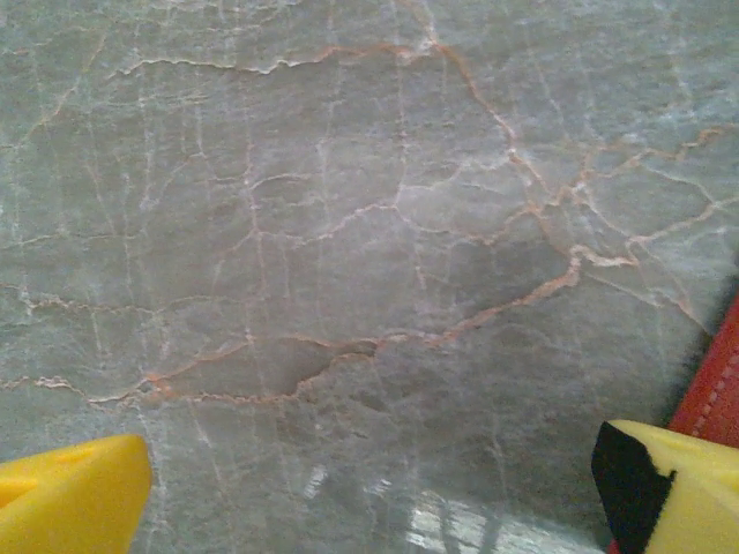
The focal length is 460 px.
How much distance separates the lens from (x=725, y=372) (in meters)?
0.094

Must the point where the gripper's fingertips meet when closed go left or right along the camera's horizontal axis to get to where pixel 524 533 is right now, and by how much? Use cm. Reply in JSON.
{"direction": "right", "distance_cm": 3.8}

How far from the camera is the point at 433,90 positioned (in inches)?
4.57

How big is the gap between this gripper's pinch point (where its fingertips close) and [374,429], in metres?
0.026

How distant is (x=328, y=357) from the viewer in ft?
0.404

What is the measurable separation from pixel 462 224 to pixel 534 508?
2.80 inches

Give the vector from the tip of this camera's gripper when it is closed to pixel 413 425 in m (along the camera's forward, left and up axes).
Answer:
(0.023, -0.012, -0.003)

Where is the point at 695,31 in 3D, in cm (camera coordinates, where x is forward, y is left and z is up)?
(10.0, -7.4, 5.5)

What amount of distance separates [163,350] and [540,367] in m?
0.108

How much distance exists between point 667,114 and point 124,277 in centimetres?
15.4

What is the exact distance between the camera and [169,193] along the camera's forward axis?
0.138 meters

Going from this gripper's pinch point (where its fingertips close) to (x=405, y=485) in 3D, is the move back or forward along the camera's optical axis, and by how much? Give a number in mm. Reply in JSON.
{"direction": "forward", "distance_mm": 24}

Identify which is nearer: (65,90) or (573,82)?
(573,82)

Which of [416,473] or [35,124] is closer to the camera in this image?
[416,473]

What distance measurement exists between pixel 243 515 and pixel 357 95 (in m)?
0.122

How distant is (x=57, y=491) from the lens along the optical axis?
0.069 m

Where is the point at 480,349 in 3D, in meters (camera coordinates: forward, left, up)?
(0.112, -0.029, -0.018)

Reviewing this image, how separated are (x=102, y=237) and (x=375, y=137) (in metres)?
0.094

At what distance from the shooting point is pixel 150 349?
0.457 ft

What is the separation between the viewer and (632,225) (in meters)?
0.103

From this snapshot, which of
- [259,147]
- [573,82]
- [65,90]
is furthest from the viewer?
[65,90]

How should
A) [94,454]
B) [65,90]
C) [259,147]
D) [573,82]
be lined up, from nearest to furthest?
[94,454] → [573,82] → [259,147] → [65,90]

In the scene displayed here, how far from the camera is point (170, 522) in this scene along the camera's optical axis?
5.39 inches

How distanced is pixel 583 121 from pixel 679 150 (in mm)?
21

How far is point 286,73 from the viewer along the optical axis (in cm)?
12.8

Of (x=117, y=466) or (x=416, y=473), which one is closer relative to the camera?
(x=117, y=466)

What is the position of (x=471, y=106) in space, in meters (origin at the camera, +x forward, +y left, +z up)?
(0.113, -0.027, 0.043)
